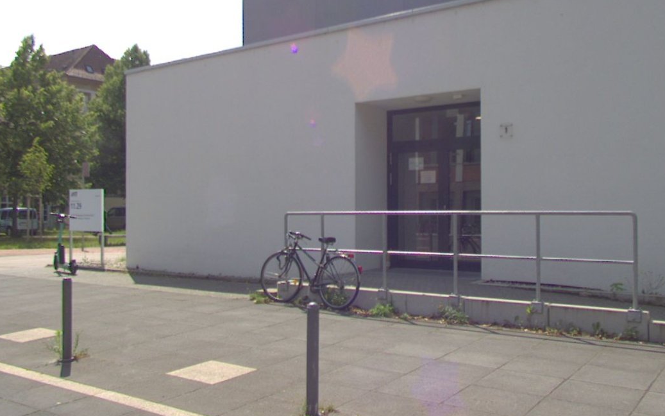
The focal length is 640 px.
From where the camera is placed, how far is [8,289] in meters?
11.7

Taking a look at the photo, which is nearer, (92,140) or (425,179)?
(425,179)

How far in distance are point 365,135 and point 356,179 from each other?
2.60 feet

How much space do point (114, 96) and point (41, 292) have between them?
43398mm

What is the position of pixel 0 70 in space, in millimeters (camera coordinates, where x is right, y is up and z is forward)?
(-15898, 6386, 30464)

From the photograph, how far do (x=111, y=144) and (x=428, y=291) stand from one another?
4523cm

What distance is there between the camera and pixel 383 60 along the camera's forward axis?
1059 cm

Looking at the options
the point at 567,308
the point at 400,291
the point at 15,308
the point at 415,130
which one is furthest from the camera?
the point at 415,130

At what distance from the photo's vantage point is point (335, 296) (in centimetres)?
862

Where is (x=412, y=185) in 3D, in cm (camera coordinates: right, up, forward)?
(158, 44, 1269)

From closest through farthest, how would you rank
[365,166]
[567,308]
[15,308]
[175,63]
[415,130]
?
[567,308] → [15,308] → [365,166] → [415,130] → [175,63]

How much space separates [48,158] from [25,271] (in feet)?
59.3

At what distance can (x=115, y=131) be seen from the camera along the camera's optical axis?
165 feet

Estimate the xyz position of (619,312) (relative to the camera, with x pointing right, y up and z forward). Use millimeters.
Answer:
(3341, -1184, 7505)

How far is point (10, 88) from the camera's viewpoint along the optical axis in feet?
99.9

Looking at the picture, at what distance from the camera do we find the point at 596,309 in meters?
7.67

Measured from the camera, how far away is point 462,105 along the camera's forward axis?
10.9m

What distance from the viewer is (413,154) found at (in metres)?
11.5

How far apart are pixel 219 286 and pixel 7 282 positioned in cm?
449

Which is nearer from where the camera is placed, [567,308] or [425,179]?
[567,308]

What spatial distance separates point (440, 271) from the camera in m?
11.2

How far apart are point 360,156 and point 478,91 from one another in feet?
7.66

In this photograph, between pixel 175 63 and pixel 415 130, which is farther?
pixel 175 63
